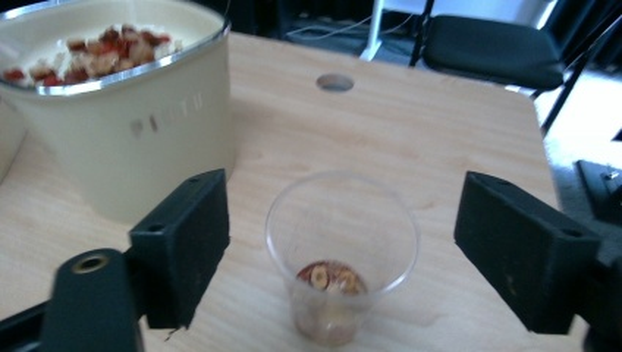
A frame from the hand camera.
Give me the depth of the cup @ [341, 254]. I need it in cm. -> 22.0 cm, roughly.
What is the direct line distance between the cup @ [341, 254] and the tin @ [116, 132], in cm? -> My estimate is 16.1 cm.
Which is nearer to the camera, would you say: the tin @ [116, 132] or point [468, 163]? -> The nearer one is the tin @ [116, 132].
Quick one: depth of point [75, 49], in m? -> Depth: 0.237 m.
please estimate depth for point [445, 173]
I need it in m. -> Somewhere near 0.308 m.
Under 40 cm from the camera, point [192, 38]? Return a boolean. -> true
